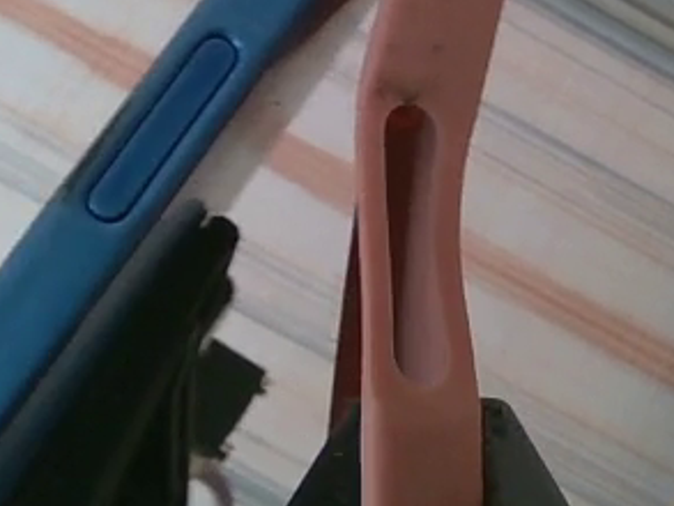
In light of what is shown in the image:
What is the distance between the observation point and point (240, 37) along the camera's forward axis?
0.079 metres

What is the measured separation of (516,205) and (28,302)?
65.5 centimetres

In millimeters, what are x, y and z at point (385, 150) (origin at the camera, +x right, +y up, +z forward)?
(4, 9, 77)

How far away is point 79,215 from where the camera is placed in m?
0.082

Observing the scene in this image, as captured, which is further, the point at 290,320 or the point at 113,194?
the point at 290,320

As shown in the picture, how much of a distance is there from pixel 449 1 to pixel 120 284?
0.130 feet

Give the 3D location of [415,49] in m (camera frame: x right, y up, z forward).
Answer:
(0.006, 0.017, 0.073)

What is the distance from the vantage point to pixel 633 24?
729mm

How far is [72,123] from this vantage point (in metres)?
0.695

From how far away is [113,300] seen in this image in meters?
0.089

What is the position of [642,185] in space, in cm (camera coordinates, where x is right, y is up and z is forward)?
(25.1, 5.5, 72.4)

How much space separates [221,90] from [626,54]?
722 mm

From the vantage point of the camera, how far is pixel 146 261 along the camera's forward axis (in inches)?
3.51

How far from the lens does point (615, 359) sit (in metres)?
0.703

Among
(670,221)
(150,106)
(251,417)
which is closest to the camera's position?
(150,106)

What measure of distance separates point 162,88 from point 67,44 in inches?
26.33

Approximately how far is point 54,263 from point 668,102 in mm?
731

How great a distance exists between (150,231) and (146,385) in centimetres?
3.2

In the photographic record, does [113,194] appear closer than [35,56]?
Yes

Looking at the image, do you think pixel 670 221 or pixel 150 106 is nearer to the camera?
pixel 150 106

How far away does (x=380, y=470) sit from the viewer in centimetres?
7.5

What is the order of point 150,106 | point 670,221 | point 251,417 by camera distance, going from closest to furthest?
1. point 150,106
2. point 251,417
3. point 670,221

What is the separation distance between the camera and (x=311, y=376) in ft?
2.243
